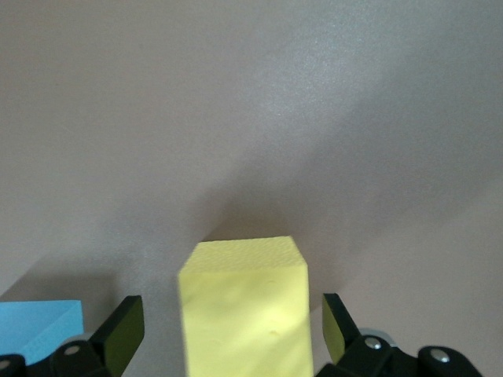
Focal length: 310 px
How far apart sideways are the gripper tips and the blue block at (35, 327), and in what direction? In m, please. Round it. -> left: 0.11
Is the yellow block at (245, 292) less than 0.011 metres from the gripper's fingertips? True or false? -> False
